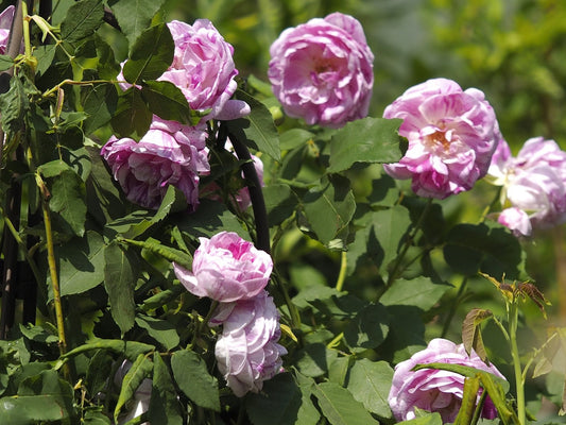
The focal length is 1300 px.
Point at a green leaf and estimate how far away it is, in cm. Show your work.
Pixel: (120, 286)
Edge pixels: (114, 243), (125, 332)
Span in pixels = sqrt((125 - 114)^2 + (332 - 243)^2) = 90 px
Real span ≈ 5.2 cm
Depth = focal length * real span / span in pixels = 1300 * 5.2 / 90 = 75.1 cm
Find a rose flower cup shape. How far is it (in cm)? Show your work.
Pixel: (444, 137)
Edge pixels: (441, 198), (445, 79)
Span in pixels = sqrt((445 - 441)^2 + (198 - 79)^2) = 119 px
Real span ≈ 8.4 cm
Depth = focal length * real span / span in pixels = 1300 * 8.4 / 119 = 91.8 cm
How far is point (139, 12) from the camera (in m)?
0.773
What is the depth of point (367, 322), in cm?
89.7
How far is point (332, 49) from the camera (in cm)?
94.1
